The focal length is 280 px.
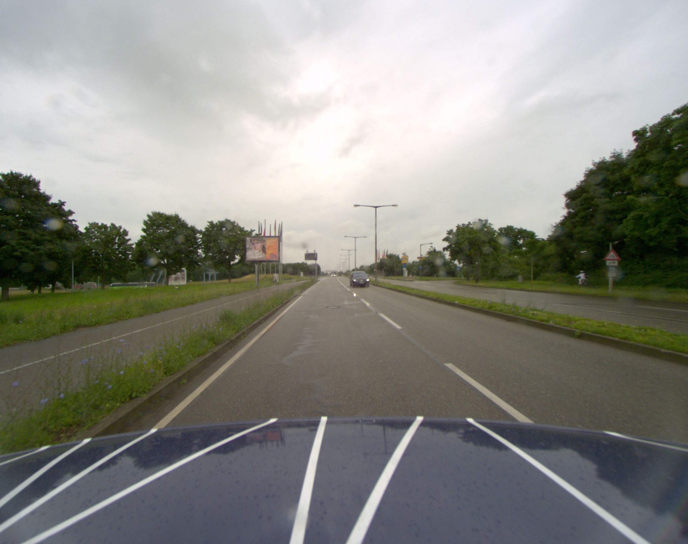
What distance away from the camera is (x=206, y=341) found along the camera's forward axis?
5611 millimetres

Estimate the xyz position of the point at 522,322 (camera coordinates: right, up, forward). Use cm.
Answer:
(497, -143, 839)

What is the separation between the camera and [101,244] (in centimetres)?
4328

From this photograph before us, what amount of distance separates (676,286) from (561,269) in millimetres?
16442

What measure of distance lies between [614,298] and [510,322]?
15.4 meters

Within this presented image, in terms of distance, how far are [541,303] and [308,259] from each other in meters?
47.1

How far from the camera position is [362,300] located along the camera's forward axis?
54.6 ft

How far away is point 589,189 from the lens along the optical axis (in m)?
28.0

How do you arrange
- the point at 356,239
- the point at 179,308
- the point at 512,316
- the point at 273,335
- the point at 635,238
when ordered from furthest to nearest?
the point at 356,239, the point at 635,238, the point at 179,308, the point at 512,316, the point at 273,335

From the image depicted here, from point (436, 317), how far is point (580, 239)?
1012 inches

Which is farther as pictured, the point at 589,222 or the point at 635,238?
the point at 589,222

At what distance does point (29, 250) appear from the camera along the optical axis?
27.6 metres

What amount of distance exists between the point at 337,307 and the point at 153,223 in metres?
50.0

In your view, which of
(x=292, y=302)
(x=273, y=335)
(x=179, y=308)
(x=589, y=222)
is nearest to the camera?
(x=273, y=335)

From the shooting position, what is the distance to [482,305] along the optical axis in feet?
38.7

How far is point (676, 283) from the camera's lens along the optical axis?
21956 millimetres

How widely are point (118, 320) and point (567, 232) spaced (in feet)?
115

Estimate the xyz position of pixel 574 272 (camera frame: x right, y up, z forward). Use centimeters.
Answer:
(2399, -6, 3172)

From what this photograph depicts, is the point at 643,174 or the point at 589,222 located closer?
the point at 643,174

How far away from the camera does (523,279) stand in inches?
1508

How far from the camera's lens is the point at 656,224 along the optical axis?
19.4 meters

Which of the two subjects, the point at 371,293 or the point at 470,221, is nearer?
the point at 371,293

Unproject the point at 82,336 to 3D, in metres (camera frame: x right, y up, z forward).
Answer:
(-6.77, -1.65, 6.81)
